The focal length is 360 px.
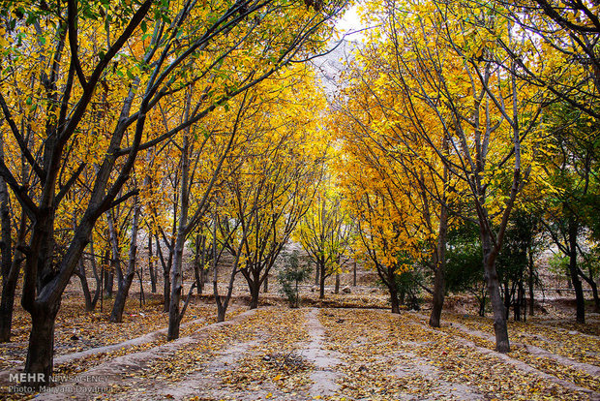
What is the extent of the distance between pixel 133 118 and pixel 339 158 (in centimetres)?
1067

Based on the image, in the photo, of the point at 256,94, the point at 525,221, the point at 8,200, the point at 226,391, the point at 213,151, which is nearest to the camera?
the point at 226,391

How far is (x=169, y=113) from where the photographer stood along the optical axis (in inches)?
520

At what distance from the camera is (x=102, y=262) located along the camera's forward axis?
16.1 m

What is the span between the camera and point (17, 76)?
21.3ft

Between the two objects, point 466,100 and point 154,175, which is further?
point 154,175

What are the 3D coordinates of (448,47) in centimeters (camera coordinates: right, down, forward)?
(392, -403, 942)

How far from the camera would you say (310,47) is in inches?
263

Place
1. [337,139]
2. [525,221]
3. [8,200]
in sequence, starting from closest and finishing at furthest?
[8,200]
[337,139]
[525,221]

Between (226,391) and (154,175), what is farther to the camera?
(154,175)

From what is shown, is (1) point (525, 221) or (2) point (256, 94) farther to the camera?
(1) point (525, 221)

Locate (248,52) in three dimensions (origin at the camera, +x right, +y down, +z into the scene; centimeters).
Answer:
(-83, -236, 570)

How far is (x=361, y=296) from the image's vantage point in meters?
27.8

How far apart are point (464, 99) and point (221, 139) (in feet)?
23.3

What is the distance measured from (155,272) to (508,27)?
30999 mm

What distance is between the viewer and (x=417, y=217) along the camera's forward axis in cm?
1271

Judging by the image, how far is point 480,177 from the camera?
9250mm

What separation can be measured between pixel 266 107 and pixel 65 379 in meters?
8.38

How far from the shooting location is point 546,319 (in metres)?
20.0

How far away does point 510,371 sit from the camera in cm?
588

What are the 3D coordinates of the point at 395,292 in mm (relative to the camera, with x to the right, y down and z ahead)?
(4502, 4319, 16844)

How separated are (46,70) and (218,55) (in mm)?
2736

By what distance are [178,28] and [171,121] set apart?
34.9ft
